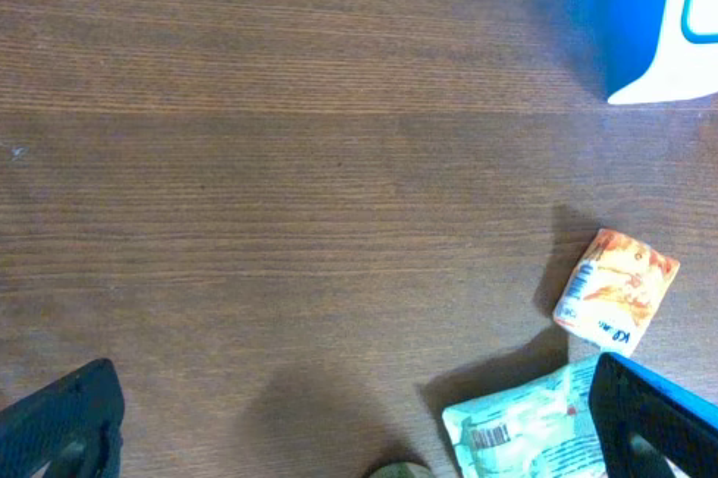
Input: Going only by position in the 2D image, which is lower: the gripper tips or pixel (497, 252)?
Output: The gripper tips are lower in the 2D image.
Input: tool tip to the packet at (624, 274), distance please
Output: Distance is 28.8 centimetres.
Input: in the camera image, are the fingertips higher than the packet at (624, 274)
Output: No.
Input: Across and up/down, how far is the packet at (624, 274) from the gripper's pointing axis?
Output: Shift 17.9 centimetres right and 10.4 centimetres down.
